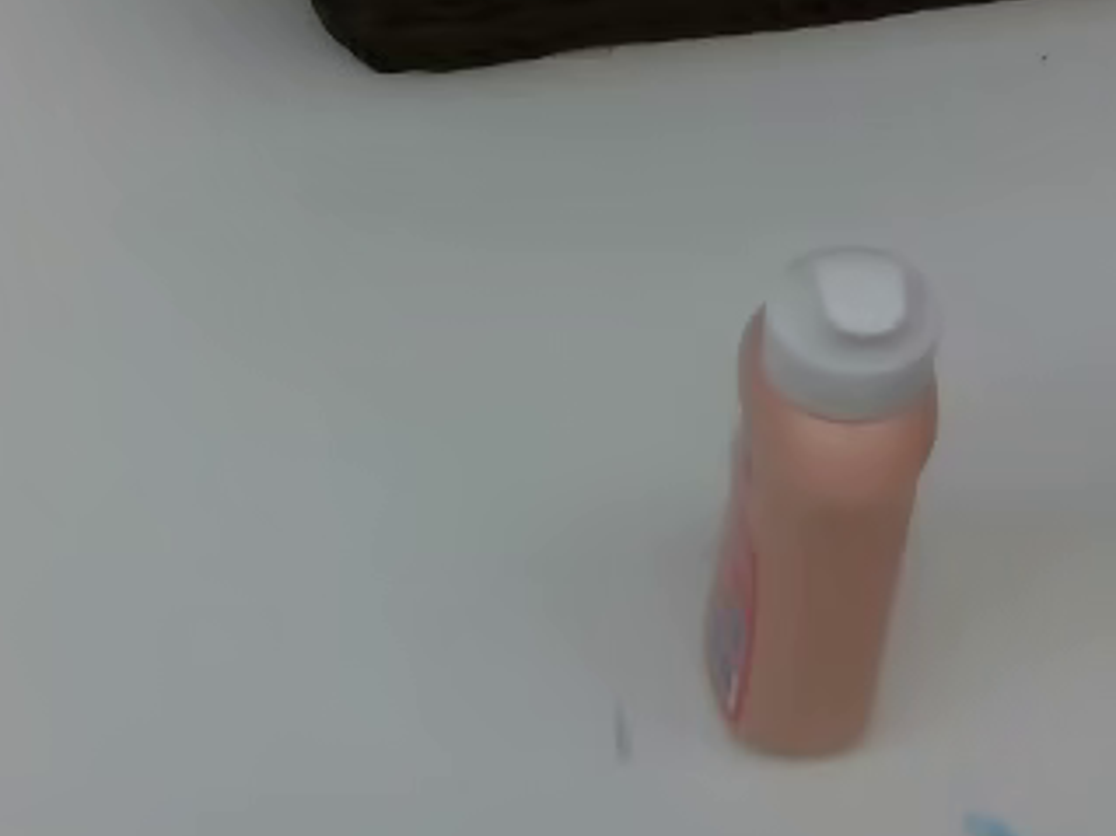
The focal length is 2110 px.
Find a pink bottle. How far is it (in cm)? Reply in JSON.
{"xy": [841, 355], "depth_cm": 34.0}
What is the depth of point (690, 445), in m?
0.472
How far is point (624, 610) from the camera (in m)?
0.446
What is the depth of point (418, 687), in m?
0.436
